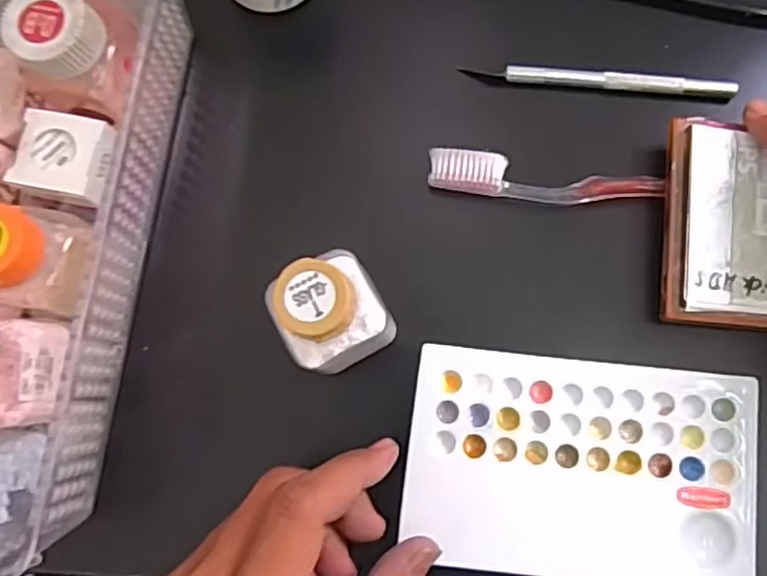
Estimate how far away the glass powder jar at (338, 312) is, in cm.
27.7
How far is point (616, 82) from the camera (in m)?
0.33
